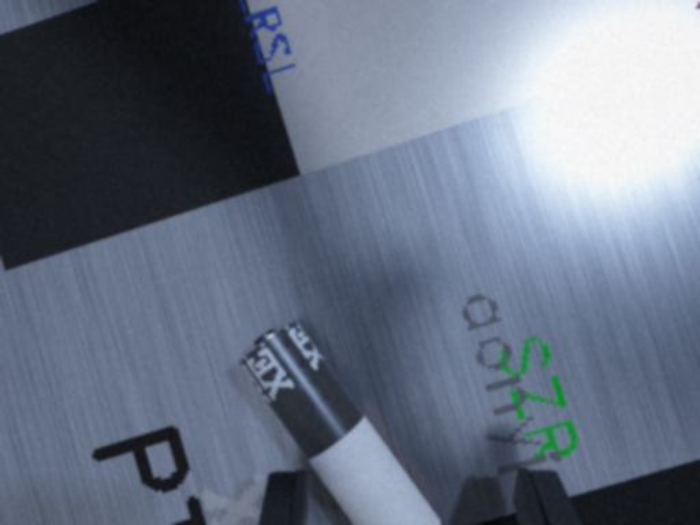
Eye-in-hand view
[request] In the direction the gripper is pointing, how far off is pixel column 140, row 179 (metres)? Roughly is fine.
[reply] 0.05 metres
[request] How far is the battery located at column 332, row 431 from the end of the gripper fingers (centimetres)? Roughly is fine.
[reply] 2 centimetres
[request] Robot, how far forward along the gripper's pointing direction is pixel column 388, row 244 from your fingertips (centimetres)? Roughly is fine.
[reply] 4 centimetres
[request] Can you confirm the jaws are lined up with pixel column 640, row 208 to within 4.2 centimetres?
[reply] no
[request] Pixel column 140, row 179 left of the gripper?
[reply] yes
